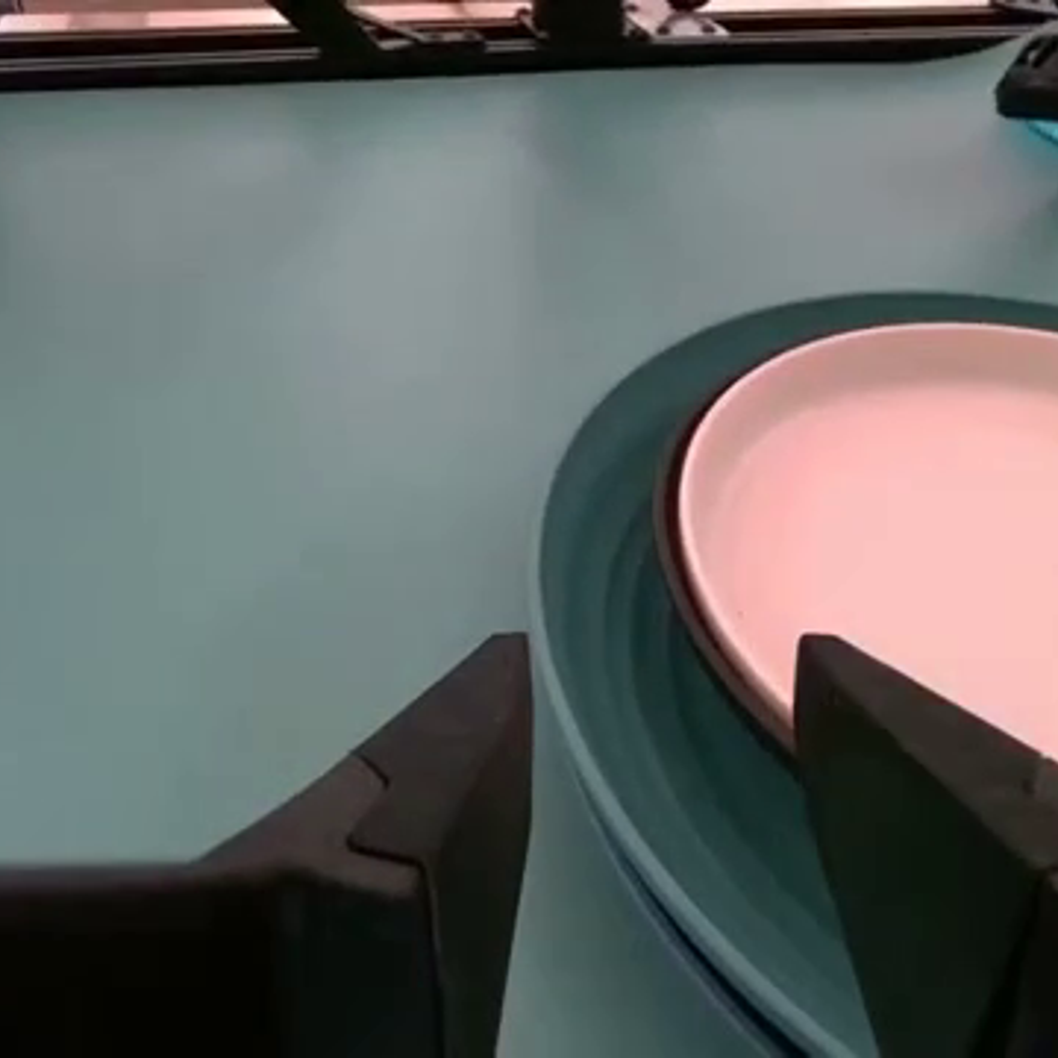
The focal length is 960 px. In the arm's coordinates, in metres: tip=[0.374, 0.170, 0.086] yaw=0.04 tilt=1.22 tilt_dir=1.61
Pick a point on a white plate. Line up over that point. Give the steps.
White plate: at (1009, 501)
Going straight down, the gripper lands at: (652, 919)
Gap right in the image ≈ 0.107 m
Gap up in the image ≈ 0.132 m
Image right, in the arm's axes = (cos(yaw), sin(yaw)) = (cos(0.04), sin(0.04)) = (0.999, 0.040)
Image up, in the arm's axes = (-sin(yaw), cos(yaw)) = (-0.040, 0.999)
Move = gap right * image right + gap up * image up = 0.107 * (0.999, 0.040) + 0.132 * (-0.040, 0.999) = (0.102, 0.136) m
Goal = tip + move = (0.374, 0.170) + (0.102, 0.136) = (0.476, 0.306) m
Distance to move = sqrt(0.102^2 + 0.136^2) = 0.170 m
Lined up already (within 0.02 m)? 0.170 >= 0.02, so no
